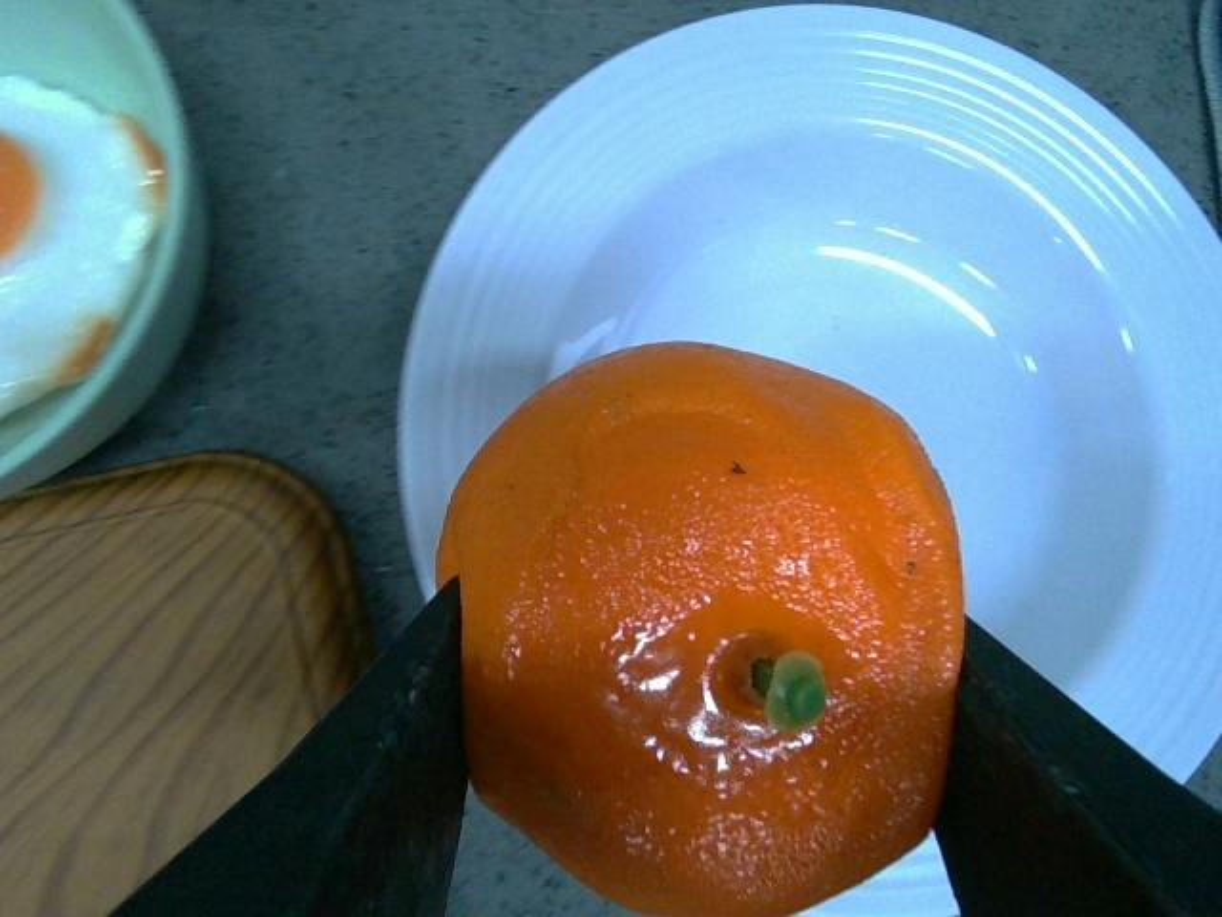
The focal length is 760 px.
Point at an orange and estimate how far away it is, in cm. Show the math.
Location: (694, 514)
Edge pixels: (463, 630), (963, 630)
Size in the image = 963 - 463 = 500 px
True size: about 5.5 cm
Distance = focal length * true size / size in the image = 760 * 5.5 / 500 = 8.4 cm
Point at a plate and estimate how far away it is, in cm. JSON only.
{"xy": [871, 199], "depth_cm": 20.6}
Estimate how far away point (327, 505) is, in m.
0.19
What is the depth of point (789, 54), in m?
0.19
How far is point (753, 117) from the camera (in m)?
0.19
